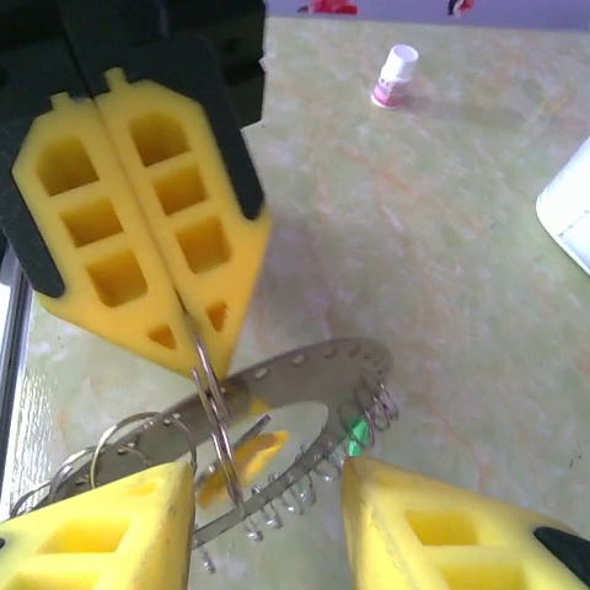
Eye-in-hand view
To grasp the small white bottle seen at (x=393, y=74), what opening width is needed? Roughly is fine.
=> 3 cm.
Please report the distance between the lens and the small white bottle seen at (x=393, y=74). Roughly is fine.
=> 44 cm.
